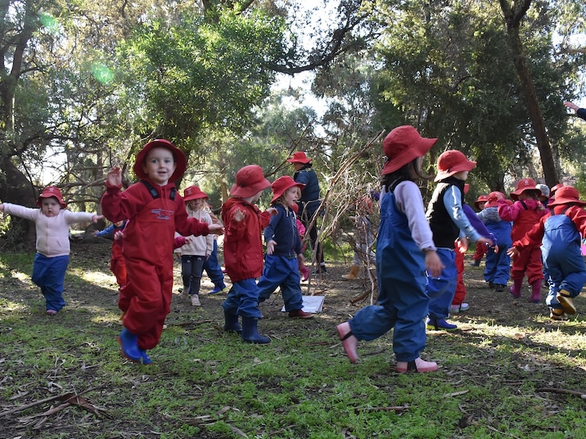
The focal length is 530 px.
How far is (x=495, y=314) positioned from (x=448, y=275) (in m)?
1.86

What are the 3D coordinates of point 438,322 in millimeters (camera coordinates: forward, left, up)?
(5420, -1497, -1058)

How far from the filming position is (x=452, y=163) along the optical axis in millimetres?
4913

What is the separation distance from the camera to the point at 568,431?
2.88 metres

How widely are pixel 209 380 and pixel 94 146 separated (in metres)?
8.27

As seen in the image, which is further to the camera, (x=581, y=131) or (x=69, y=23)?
(x=581, y=131)

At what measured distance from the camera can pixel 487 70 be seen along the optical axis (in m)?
13.7

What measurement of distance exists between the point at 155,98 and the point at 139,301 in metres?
7.60

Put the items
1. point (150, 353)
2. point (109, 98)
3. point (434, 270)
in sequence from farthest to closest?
1. point (109, 98)
2. point (150, 353)
3. point (434, 270)

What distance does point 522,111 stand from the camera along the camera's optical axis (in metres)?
13.9

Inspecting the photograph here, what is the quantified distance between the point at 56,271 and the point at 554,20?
51.7 ft

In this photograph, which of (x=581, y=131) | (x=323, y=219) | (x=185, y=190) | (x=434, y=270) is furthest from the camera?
(x=581, y=131)

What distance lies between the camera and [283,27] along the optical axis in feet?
39.8

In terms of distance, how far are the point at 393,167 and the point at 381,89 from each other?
12615 mm

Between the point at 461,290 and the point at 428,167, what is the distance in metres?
7.53

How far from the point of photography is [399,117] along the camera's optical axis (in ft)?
53.1

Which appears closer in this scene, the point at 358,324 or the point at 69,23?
the point at 358,324

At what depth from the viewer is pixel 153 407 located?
3.35 metres

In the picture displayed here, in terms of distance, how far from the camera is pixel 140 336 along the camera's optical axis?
13.5 feet

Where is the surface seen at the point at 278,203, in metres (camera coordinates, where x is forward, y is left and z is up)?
(6.15, 0.17, 0.19)

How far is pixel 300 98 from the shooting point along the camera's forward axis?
2858cm

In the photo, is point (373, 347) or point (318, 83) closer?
point (373, 347)

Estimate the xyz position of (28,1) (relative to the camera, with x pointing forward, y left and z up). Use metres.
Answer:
(9.60, 4.79, 3.96)
